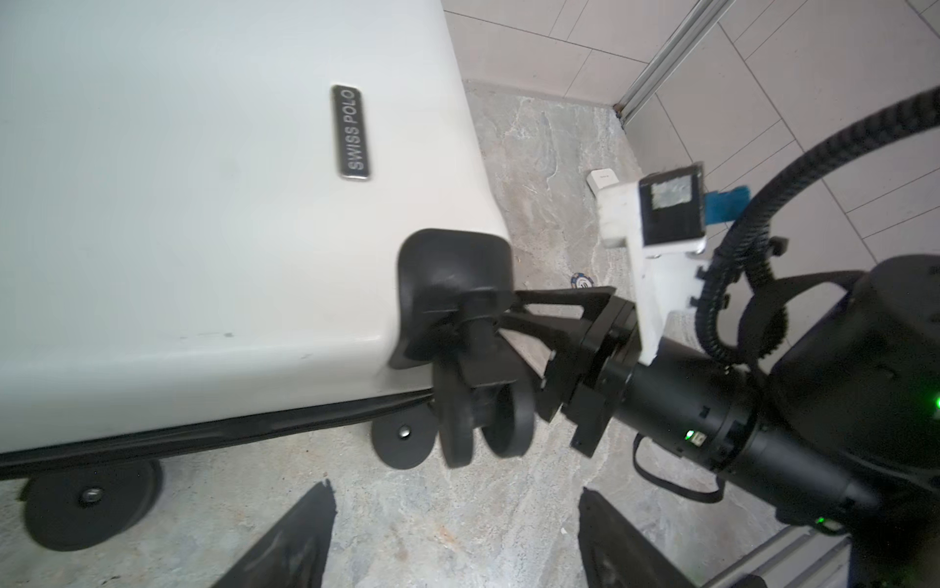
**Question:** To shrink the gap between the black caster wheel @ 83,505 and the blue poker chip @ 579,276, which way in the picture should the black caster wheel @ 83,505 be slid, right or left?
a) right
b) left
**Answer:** a

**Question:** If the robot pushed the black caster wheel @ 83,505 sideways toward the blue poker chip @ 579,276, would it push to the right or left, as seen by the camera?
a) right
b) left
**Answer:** a

